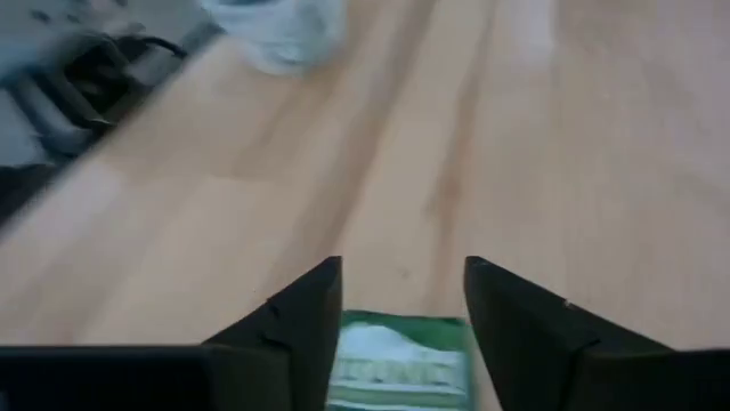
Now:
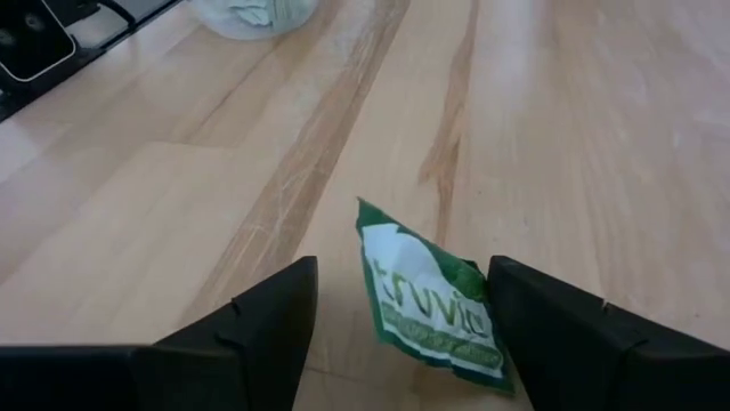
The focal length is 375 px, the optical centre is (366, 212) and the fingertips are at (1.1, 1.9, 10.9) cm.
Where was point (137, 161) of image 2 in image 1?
[200, 195]
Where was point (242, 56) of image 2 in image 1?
[277, 90]
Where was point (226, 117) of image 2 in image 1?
[268, 151]
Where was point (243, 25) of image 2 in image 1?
[277, 61]
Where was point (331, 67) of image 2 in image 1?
[354, 103]
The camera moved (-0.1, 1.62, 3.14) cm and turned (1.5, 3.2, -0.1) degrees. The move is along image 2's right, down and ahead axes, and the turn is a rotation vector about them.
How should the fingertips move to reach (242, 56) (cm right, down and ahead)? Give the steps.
Same point in image 1: (277, 90)
Lens distortion: small
Corrected for the turn = (277, 90) rotated by (-1.5, -3.2, 0.1) degrees = (256, 99)
Parallax in y = 99 - 56 = 43 px
Pixels from centre = 99 - 212 = -113 px
Depth = (focal length · move down - pixels from centre · move ahead) / parallax = (375 · 1.62 - (-113) · 3.14) / 43 = (607.5 - (-354.82)) / 43 = 962.32 / 43 = 22.4 cm
Right of the camera = (x - centre x) · depth / focal length = (242 - 366) · 22.4 / 375 = -7.4 cm
Down from the camera = (y - centre y) · depth / focal length = (56 - 212) · 22.4 / 375 = -9.3 cm
Offset = (right, down, depth) - fingertips = (-7.4, -9.3, 22.4) - (1.1, 1.9, 10.9) = (-8.5, -11.2, 11.5) cm
Would closing now pinch that exact spot? no
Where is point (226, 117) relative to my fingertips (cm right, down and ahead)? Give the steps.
Same point in image 1: (268, 151)
Lens distortion: small
Corrected for the turn = (268, 151) rotated by (-1.5, -3.2, 0.1) degrees = (246, 160)
Parallax in y = 160 - 117 = 43 px
Pixels from centre = 160 - 212 = -52 px
Depth = (focal length · move down - pixels from centre · move ahead) / parallax = (375 · 1.62 - (-52) · 3.14) / 43 = (607.5 - (-163.28)) / 43 = 770.78 / 43 = 17.9 cm
Right of the camera = (x - centre x) · depth / focal length = (226 - 366) · 17.9 / 375 = -6.7 cm
Down from the camera = (y - centre y) · depth / focal length = (117 - 212) · 17.9 / 375 = -4.5 cm
Offset = (right, down, depth) - fingertips = (-6.7, -4.5, 17.9) - (1.1, 1.9, 10.9) = (-7.8, -6.4, 7.0) cm
Would closing now pinch that exact spot? no
